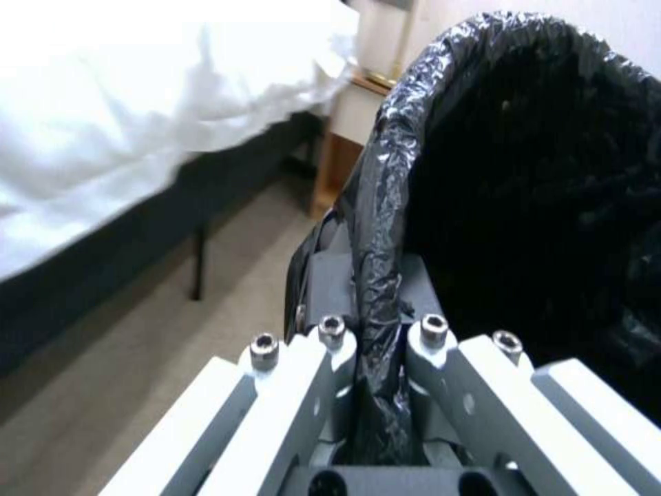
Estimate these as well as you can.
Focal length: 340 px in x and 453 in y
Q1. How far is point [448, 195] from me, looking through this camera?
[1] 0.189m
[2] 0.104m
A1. 1

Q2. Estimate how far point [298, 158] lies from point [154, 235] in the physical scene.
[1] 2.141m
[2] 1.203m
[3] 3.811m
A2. 2

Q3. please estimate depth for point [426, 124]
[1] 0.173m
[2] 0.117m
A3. 2

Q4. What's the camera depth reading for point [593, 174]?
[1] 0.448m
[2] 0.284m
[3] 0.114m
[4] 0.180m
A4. 4

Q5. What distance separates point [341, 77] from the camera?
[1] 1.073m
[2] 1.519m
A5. 1

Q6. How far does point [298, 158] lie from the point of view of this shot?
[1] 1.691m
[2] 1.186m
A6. 1

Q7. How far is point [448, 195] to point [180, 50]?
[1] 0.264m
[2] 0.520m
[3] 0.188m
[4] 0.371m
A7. 4

